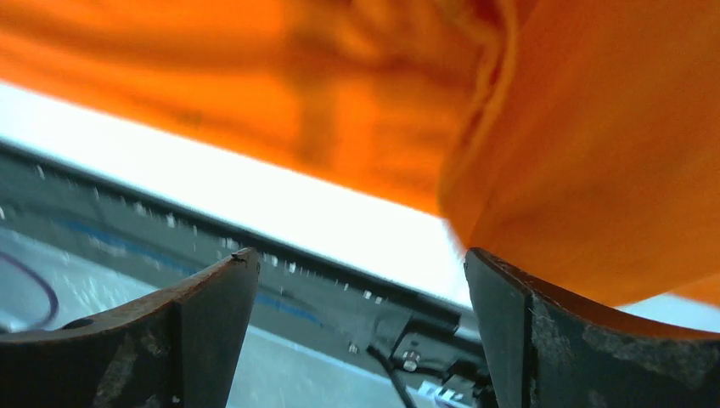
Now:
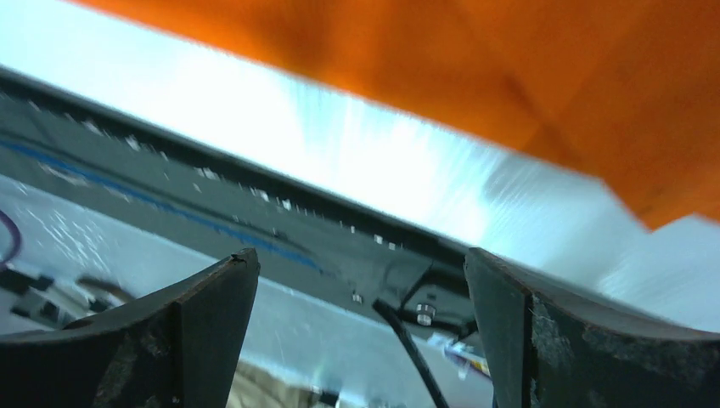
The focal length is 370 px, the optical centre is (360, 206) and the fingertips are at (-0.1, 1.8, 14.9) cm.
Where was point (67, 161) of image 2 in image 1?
[113, 234]
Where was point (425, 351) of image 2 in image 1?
[418, 400]
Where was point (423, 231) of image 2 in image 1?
[404, 288]
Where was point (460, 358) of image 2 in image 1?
[450, 407]
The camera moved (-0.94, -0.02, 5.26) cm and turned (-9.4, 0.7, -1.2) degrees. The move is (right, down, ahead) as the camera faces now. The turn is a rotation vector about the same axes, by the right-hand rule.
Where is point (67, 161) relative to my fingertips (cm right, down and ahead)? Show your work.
Match in image 1: (113, 234)
Lens distortion: small
Without the rotation = (113, 234) rotated by (9.4, -0.7, 1.2) degrees = (106, 168)
Shift in x = 106 − 67 = 39 px
Pixels from centre = 106 − 360 = -254 px
Depth = (focal length × move right − pixels from centre × move ahead) ÷ shift = (370 × (-0.94) − (-254) × 5.26) ÷ 39 = (-347.8 − (-1336.04)) ÷ 39 = 988.24 ÷ 39 = 25.3 cm
Right of the camera ≈ -20.2 cm
Down from the camera ≈ -3.1 cm
Offset = (right, down, depth) − fingertips = (-20.2, -3.1, 25.3) − (-0.1, 1.8, 14.9) = (-20.1, -4.9, 10.4) cm
Would closing now pinch that exact spot? no
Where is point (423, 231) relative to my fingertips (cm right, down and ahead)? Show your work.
Match in image 1: (404, 288)
Lens distortion: small
Without the rotation = (404, 288) rotated by (9.4, -0.7, 1.2) degrees = (397, 227)
Shift in x = 397 − 423 = -26 px
Pixels from centre = 397 − 360 = 37 px
Depth = (focal length × move right − pixels from centre × move ahead) ÷ shift = (370 × (-0.94) − 37 × 5.26) ÷ (-26) = (-347.8 − 194.62) ÷ (-26) = -542.42 ÷ (-26) = 20.9 cm
Right of the camera = (x − centre x) × depth ÷ focal length = (423 − 360) × 20.9 ÷ 370 = 3.6 cm
Down from the camera = (y − centre y) × depth ÷ focal length = (231 − 206) × 20.9 ÷ 370 = 1.4 cm
Offset = (right, down, depth) − fingertips = (3.6, 1.4, 20.9) − (-0.1, 1.8, 14.9) = (3.7, -0.4, 6.0) cm
Would closing now pinch that exact spot? no
